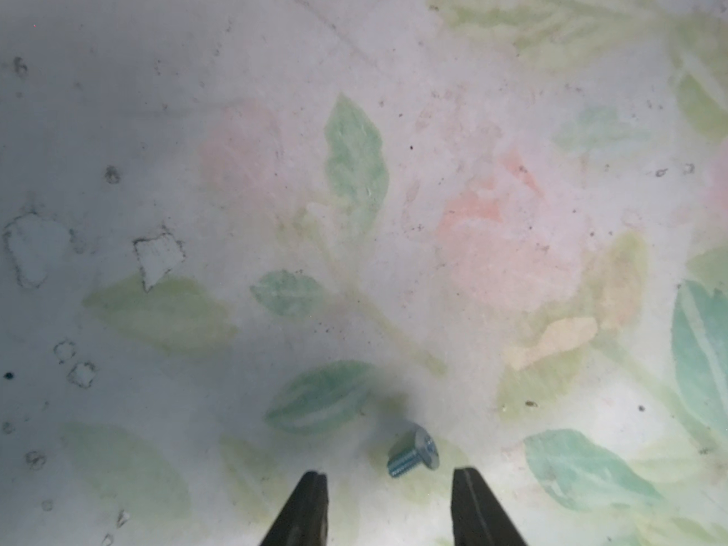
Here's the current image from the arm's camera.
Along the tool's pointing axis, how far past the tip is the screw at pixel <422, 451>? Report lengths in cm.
Around 1.8cm to go.
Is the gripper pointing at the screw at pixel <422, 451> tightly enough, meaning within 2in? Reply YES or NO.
YES.
